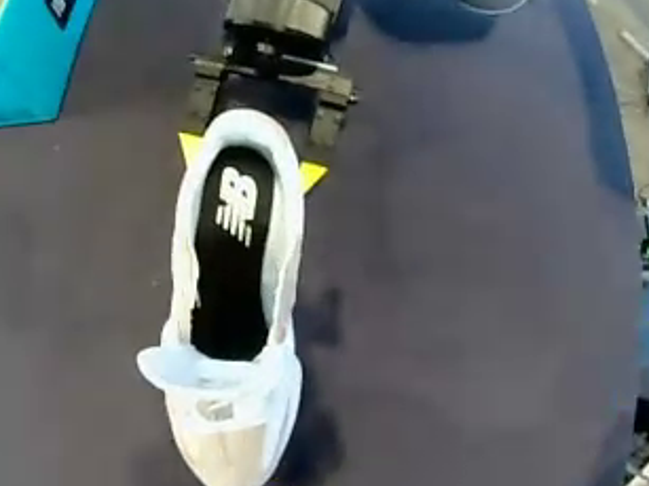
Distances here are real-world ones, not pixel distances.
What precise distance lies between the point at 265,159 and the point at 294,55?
0.09 m

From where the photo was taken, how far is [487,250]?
41.4 centimetres

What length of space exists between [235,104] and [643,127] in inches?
72.52

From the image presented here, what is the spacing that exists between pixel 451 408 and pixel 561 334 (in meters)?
0.15

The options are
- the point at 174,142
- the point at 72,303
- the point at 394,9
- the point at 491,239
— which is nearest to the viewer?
the point at 72,303

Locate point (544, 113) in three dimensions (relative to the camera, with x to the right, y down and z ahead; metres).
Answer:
(0.251, -0.159, 0.458)

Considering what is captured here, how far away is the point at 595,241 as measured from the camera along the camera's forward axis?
0.44m

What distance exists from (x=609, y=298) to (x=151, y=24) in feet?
1.88

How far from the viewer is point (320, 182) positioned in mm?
398

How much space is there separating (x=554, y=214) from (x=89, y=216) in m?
0.46

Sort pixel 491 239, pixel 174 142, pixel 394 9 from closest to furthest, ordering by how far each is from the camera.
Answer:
1. pixel 174 142
2. pixel 491 239
3. pixel 394 9

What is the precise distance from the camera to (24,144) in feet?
1.19

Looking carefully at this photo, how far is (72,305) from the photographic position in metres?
0.34

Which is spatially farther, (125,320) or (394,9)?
(394,9)

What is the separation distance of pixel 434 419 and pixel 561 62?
458 millimetres

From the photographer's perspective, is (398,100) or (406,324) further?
(398,100)

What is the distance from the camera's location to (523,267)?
1.370ft

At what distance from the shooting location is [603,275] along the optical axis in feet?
1.43

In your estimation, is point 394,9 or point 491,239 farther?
point 394,9

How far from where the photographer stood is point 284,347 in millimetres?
284

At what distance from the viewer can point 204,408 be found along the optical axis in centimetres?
28.6

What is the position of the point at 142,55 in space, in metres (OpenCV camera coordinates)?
(-0.175, -0.196, 0.397)

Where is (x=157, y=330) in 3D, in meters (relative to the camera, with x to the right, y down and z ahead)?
(-0.141, 0.071, 0.353)
